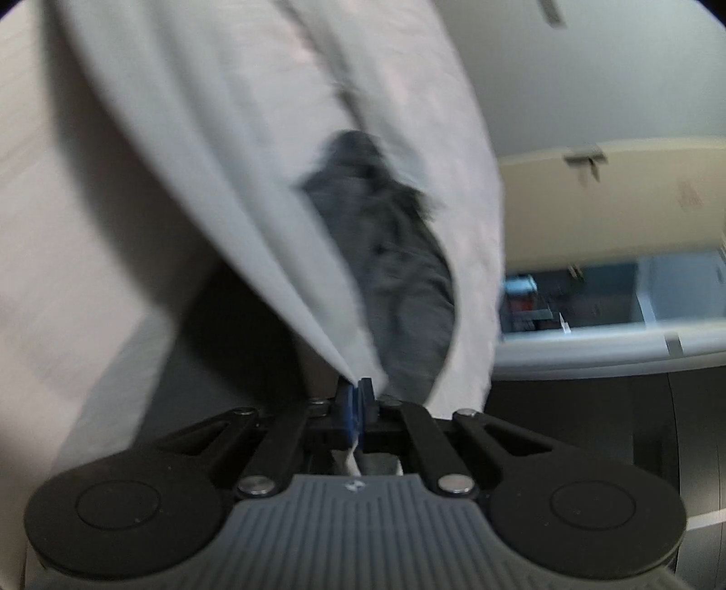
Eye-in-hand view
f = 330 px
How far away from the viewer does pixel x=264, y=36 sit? 19.2 cm
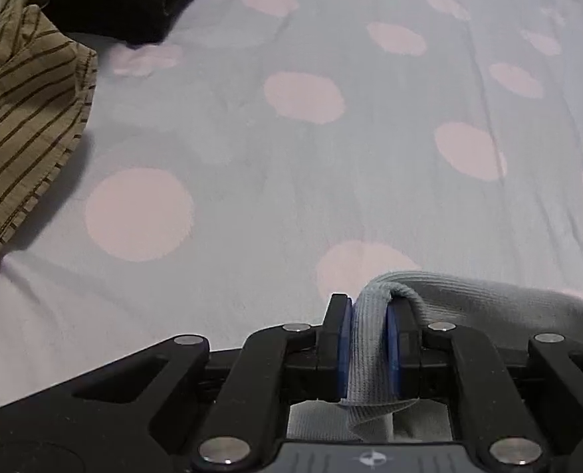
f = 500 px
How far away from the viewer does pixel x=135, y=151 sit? 32.6 cm
